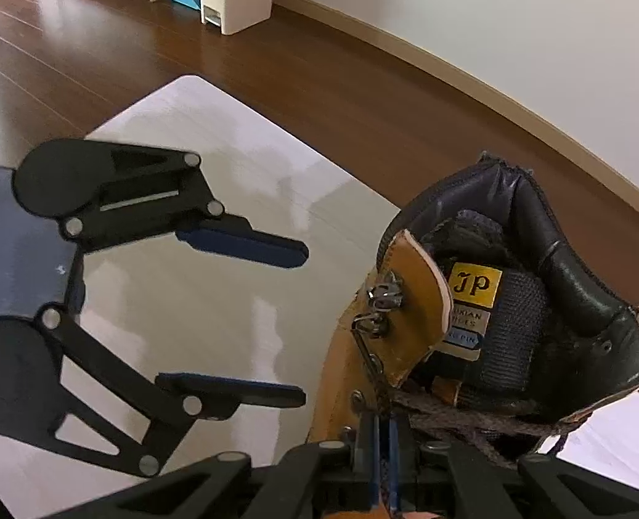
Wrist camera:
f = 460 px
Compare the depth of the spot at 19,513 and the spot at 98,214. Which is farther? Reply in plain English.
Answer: Of the spot at 19,513 and the spot at 98,214, the one with the larger depth is the spot at 19,513.
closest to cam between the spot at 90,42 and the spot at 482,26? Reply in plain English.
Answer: From the camera's viewpoint, the closer of the spot at 90,42 and the spot at 482,26 is the spot at 482,26.
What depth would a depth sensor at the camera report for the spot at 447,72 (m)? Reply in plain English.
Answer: The range from the camera to the spot at 447,72 is 1.56 m.
